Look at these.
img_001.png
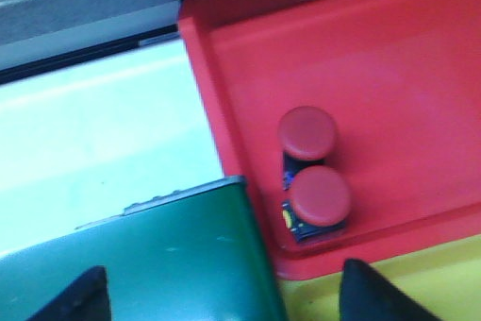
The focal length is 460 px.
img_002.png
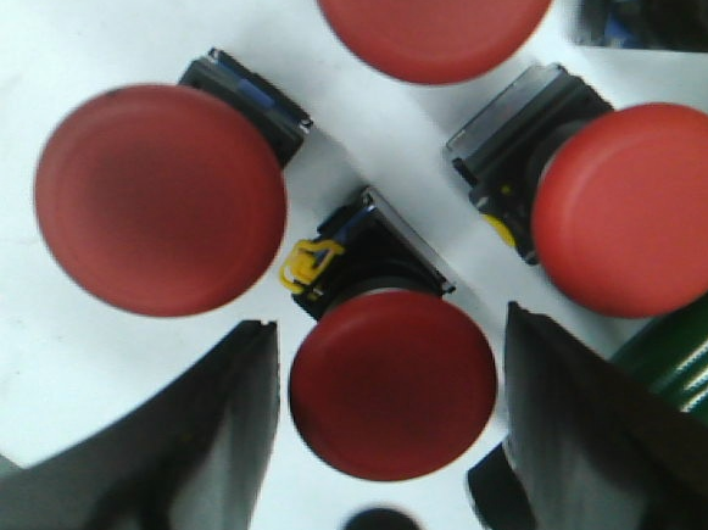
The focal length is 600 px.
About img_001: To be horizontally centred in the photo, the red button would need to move left.
